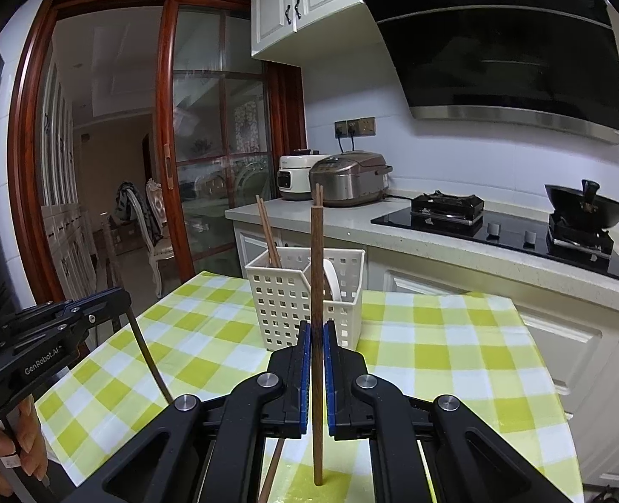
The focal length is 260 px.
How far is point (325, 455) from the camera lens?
8.59 inches

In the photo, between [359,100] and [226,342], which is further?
[359,100]

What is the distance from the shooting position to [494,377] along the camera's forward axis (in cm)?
27.4

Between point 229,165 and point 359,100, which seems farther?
point 229,165

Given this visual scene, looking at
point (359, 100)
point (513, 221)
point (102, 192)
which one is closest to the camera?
point (513, 221)

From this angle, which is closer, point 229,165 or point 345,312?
point 345,312

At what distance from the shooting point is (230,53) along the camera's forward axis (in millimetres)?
1152

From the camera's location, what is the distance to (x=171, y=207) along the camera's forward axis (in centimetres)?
113.6

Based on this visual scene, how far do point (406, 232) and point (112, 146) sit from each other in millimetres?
5396

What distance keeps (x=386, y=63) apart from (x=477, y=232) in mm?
967

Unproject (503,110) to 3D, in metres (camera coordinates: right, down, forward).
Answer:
(0.690, -0.525, 0.649)

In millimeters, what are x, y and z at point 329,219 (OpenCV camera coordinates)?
(64, -101, 830)

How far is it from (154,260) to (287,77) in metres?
1.842

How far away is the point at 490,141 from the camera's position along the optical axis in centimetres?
80.7

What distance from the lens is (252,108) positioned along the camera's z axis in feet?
4.534

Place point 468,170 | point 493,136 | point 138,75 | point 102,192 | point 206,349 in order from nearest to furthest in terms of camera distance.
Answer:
point 206,349
point 493,136
point 468,170
point 138,75
point 102,192

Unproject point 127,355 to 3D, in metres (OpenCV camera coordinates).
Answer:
(-0.346, 0.189, 0.380)

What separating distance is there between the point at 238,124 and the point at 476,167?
1.240 m

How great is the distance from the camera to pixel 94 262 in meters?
3.442

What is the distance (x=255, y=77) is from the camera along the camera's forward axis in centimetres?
131.8

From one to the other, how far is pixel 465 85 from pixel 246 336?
1038 millimetres

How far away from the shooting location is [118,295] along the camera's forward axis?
0.498 ft

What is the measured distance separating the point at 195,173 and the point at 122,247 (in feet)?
13.042
